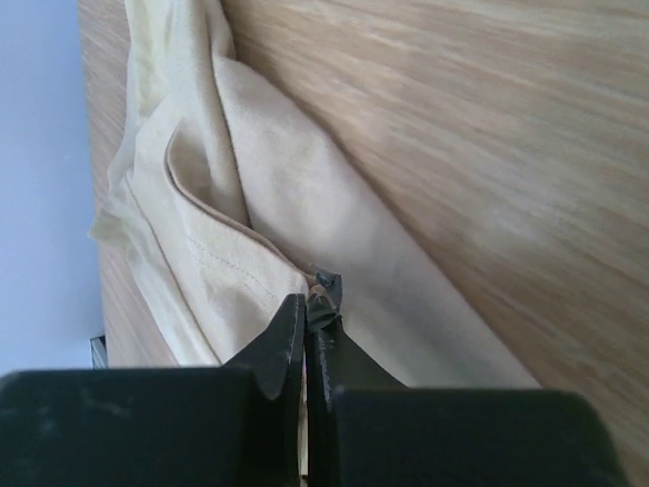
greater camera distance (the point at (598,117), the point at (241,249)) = the point at (241,249)
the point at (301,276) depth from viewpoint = 6 in
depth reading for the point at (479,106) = 4 in
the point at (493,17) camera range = 4 in
